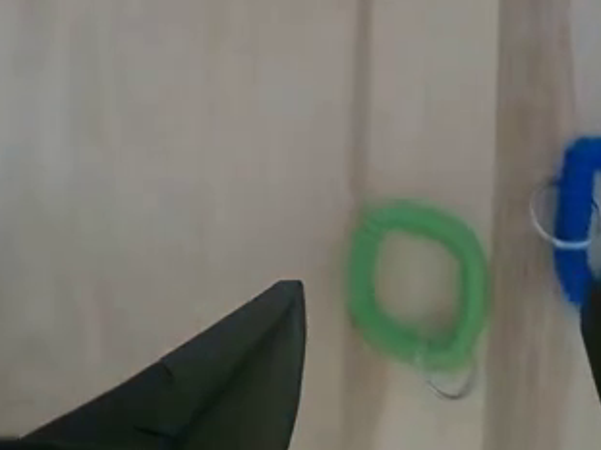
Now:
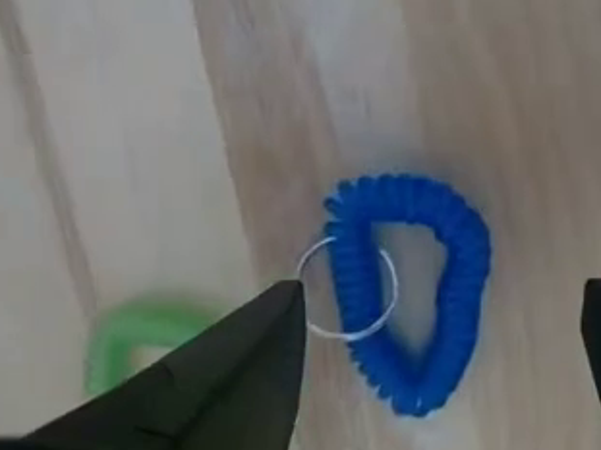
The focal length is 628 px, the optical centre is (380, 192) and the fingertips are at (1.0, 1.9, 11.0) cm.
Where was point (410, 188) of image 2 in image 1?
out of view
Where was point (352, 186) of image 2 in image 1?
[584, 142]
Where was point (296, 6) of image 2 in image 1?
[568, 16]
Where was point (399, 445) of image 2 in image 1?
[569, 347]
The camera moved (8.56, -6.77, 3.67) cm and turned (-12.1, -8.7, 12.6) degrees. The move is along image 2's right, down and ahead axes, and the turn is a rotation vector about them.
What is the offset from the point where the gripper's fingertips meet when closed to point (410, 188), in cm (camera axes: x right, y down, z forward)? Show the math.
Match in image 1: out of view, so can't triangulate
Estimated depth ≈ 12.9 cm
Right of the camera = (x − centre x) × depth ÷ focal length = (410 − 380) × 12.9 ÷ 628 = 0.6 cm
Down from the camera = (y − centre y) × depth ÷ focal length = (188 − 192) × 12.9 ÷ 628 = -0.1 cm
From the fingertips = (right, down, depth) − fingertips = (0.6, -0.1, 12.9) − (1.0, 1.9, 11.0) = (-0.4, -2.0, 1.9) cm
Between the fingers? no
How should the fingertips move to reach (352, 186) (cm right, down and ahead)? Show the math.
Match in image 1: (584, 142)
Lens distortion: small
With the camera's turn undone = (584, 142) rotated by (12.1, 8.7, -12.6) degrees = (675, -64)
Shift in x = 675 − 352 = 323 px
Pixels from centre = 675 − 380 = 295 px
Depth = (focal length × move right − pixels from centre × move ahead) ÷ shift = (628 × 8.56 − 295 × 3.67) ÷ 323 = (5375.68 − 1082.65) ÷ 323 = 4293.03 ÷ 323 = 13.3 cm
Right of the camera = (x − centre x) × depth ÷ focal length = (352 − 380) × 13.3 ÷ 628 = -0.6 cm
Down from the camera = (y − centre y) × depth ÷ focal length = (186 − 192) × 13.3 ÷ 628 = -0.1 cm
From the fingertips = (right, down, depth) − fingertips = (-0.6, -0.1, 13.3) − (1.0, 1.9, 11.0) = (-1.6, -2.0, 2.3) cm
Between the fingers? no
